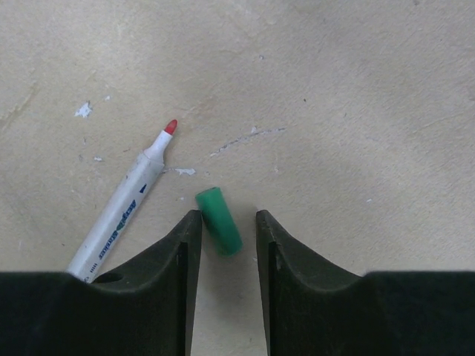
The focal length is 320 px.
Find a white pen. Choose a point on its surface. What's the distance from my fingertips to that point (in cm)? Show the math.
Where the fingertips would meet: pixel (228, 216), depth ≈ 15.0 cm
White pen: pixel (119, 211), depth ≈ 14.1 cm
Ahead = object depth - fingertip depth = 14.1 - 15.0 = -0.9 cm
Right of the fingertips ≈ -4.8 cm
Down from the fingertips ≈ -0.3 cm
Total distance = √(ahead² + right² + down²) = √((-0.9)² + (-4.8)² + (-0.3)²) = 4.9 cm
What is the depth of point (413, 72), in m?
0.14
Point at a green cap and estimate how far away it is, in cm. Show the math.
Location: (215, 213)
Edge pixels: (206, 190), (233, 255)
Size in the image = √((233 - 206)² + (255 - 190)²) = 70 px
Actual size ≈ 3.3 cm
Distance from the camera = focal length · actual size / size in the image = 320 · 3.3 / 70 = 15.1 cm
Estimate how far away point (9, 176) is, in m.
0.15
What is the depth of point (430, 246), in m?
0.15
